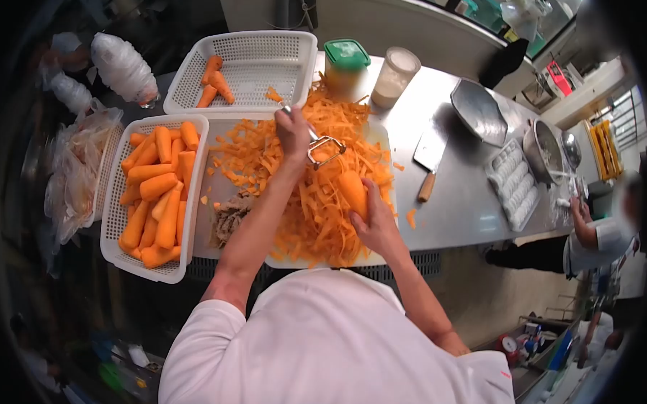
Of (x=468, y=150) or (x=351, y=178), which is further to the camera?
(x=468, y=150)

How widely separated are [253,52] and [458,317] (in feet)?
7.332

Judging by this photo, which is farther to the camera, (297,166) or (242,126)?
(242,126)

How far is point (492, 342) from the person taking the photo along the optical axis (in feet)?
4.709

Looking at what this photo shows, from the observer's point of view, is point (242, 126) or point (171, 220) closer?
point (171, 220)

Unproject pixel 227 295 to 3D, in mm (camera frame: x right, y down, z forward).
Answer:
(-129, 127, 259)

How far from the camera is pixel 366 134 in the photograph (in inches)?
23.65

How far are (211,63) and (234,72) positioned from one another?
0.101 metres

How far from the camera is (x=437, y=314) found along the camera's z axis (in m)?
0.333

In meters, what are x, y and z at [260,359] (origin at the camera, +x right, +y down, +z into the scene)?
(-0.059, 0.152, 0.166)

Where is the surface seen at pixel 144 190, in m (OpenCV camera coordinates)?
(-0.411, -0.028, 0.386)

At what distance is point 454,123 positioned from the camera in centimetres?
65.8

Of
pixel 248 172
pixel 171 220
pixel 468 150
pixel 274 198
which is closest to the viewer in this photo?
pixel 274 198

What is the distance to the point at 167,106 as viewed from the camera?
0.491 m

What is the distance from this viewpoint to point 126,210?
49.2 cm

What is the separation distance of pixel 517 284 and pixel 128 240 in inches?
115.63

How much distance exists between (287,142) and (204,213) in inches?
13.54

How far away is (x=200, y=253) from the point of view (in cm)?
55.4

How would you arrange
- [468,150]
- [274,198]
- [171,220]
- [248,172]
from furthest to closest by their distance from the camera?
[468,150] > [248,172] > [171,220] > [274,198]

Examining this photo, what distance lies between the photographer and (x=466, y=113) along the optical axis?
714mm

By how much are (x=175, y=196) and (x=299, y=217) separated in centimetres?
30.6

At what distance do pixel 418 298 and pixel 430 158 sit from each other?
464mm

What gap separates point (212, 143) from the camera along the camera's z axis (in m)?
0.595
